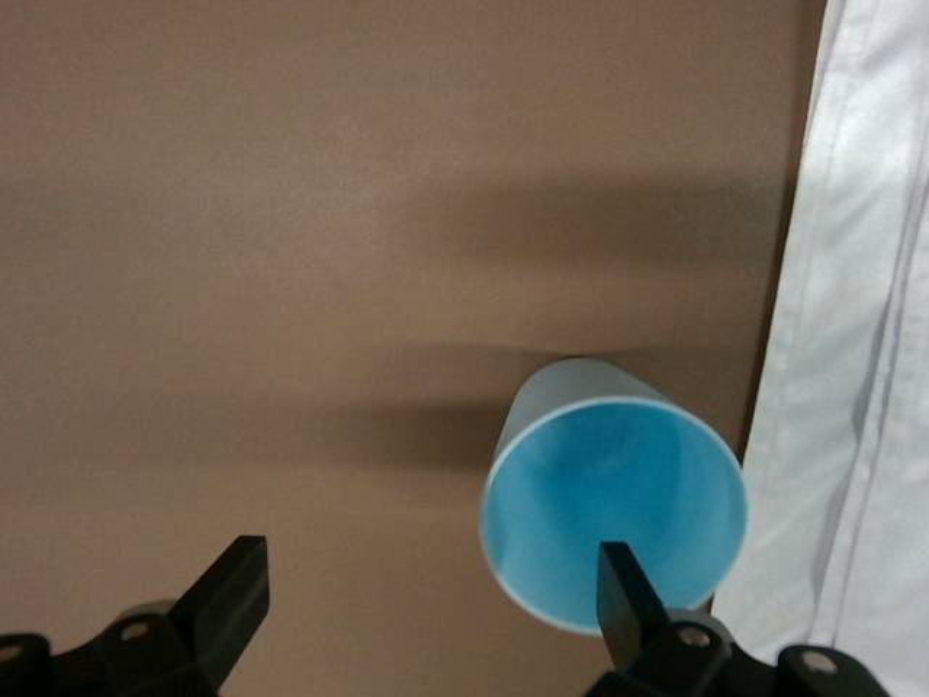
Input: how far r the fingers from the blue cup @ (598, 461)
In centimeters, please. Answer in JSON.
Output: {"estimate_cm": 10.7}
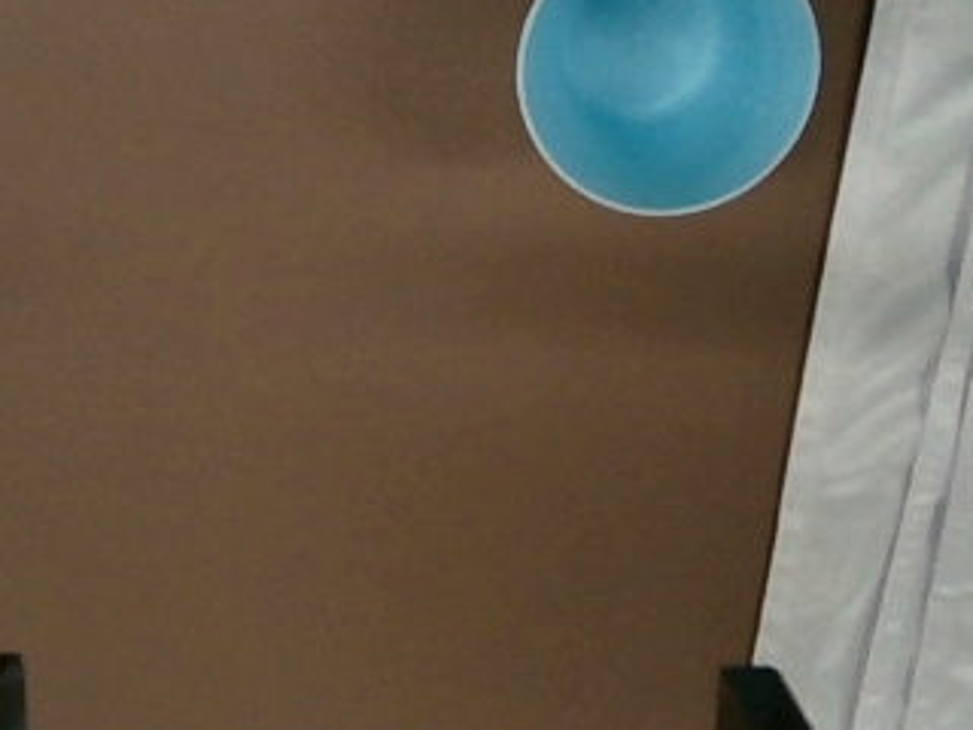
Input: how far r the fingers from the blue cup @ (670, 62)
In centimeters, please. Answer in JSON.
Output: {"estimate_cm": 26.7}
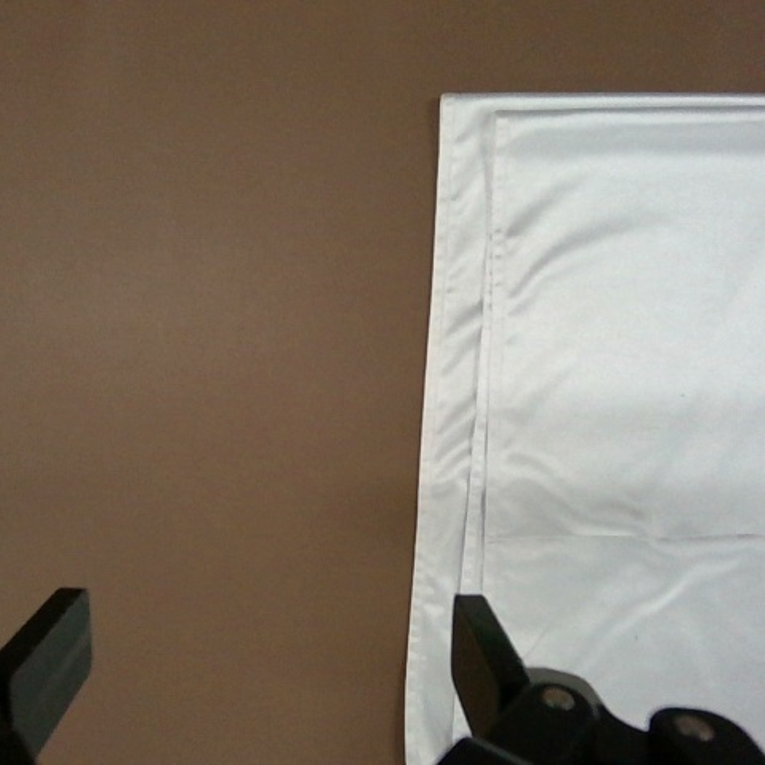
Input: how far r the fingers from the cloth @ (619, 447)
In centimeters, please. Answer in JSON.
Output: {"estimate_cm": 45.0}
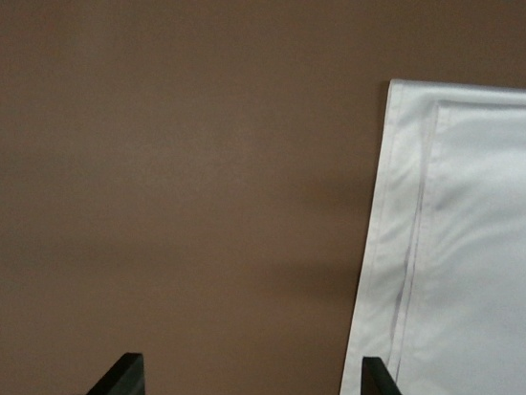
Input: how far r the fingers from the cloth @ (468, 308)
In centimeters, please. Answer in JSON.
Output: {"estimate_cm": 29.2}
